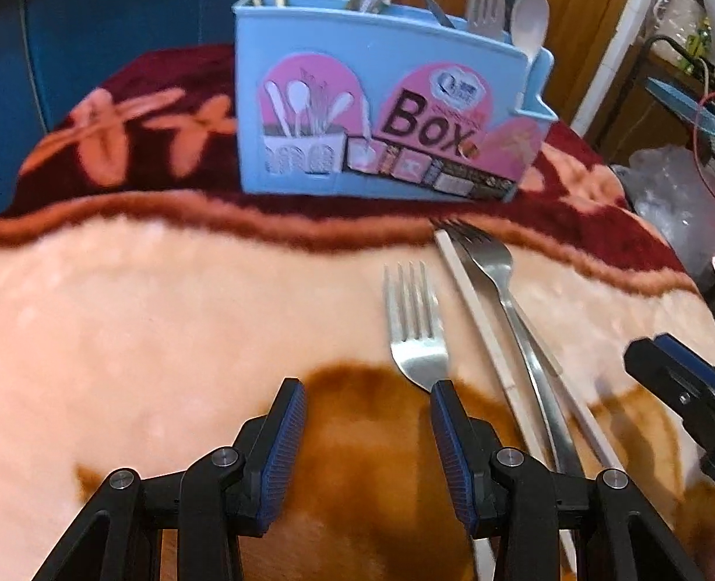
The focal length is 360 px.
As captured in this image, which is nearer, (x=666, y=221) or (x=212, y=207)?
(x=212, y=207)

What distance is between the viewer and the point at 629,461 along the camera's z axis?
123mm

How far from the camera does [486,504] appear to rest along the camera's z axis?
62 millimetres

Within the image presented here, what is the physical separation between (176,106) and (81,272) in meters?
0.181

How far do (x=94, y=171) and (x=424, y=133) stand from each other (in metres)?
0.227

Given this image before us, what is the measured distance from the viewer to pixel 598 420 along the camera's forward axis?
137mm

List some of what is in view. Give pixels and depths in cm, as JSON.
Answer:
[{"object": "light blue utensil box", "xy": [380, 118], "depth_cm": 16.7}, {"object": "short fork", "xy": [418, 328], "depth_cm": 15.3}, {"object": "longer fork", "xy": [496, 270], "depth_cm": 16.5}, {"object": "blanket-covered table", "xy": [147, 305], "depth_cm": 14.0}]

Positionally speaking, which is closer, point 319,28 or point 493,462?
point 493,462

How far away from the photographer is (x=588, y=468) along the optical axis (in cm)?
12.1

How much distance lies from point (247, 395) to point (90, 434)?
0.069 m

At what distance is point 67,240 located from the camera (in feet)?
0.499

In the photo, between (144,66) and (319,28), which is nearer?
(319,28)

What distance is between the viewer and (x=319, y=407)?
12.8cm

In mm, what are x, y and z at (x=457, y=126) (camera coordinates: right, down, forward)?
(53, -89, 175)

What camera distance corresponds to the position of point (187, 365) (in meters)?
0.129

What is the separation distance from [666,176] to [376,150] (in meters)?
0.466

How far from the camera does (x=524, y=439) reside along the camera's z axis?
127mm

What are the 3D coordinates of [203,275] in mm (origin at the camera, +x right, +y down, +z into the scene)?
(-70, -7, 154)
